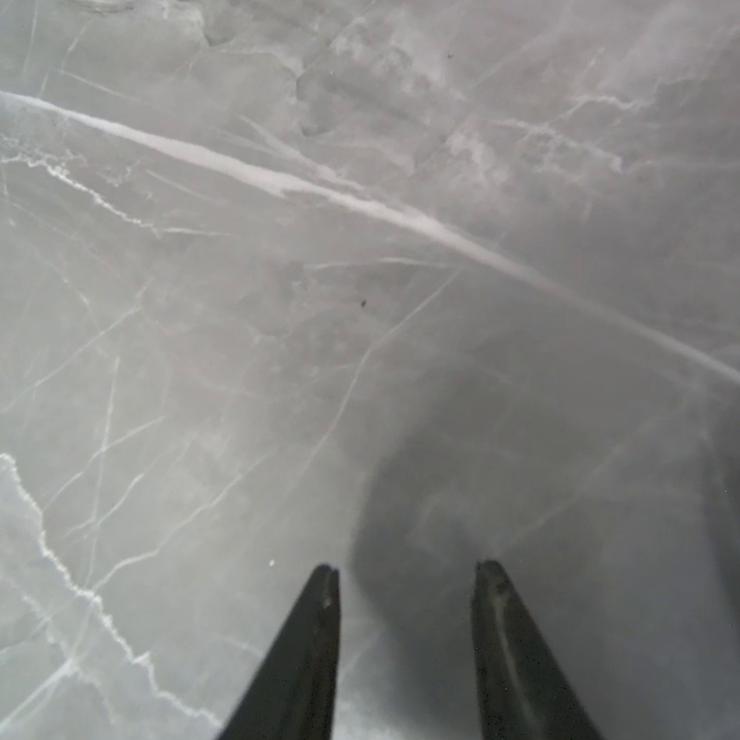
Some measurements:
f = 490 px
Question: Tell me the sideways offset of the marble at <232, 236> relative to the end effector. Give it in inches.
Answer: 1.6in left.

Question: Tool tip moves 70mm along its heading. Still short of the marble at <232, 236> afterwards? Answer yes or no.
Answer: No.

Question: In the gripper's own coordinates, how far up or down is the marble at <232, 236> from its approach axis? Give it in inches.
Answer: 1.9in up.

